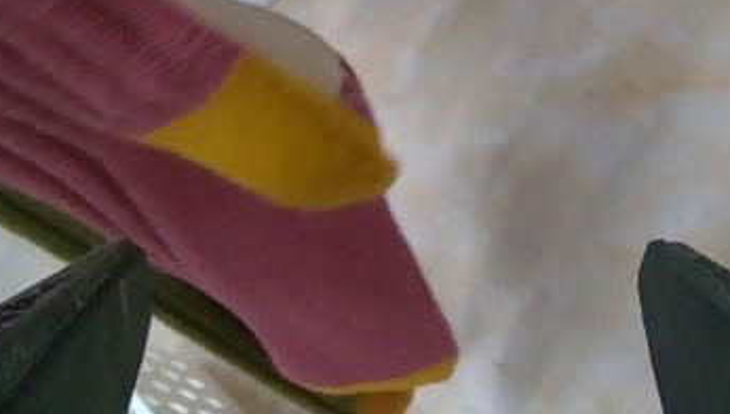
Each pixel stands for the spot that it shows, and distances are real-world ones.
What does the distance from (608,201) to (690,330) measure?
0.731 feet

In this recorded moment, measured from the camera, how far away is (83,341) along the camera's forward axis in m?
0.12

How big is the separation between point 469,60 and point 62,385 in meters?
0.31

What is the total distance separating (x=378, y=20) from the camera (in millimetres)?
444

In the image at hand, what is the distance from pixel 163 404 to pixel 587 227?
170 mm

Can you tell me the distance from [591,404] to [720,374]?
21.5cm

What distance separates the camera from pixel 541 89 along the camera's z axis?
0.38 metres

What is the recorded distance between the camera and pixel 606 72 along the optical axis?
35.9 centimetres

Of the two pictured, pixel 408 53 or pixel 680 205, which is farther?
pixel 408 53

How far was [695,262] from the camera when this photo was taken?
5.03 inches

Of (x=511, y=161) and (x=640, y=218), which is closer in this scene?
(x=640, y=218)

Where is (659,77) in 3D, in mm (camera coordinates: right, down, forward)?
(115, -50, 345)

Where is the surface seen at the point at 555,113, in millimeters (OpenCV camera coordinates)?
(78, -39, 368)

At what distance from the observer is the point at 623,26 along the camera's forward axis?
36.2cm

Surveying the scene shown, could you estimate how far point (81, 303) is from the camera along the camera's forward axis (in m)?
0.12

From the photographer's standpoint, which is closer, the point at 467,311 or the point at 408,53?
the point at 467,311

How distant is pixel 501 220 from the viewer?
366mm

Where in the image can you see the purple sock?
[15, 43]
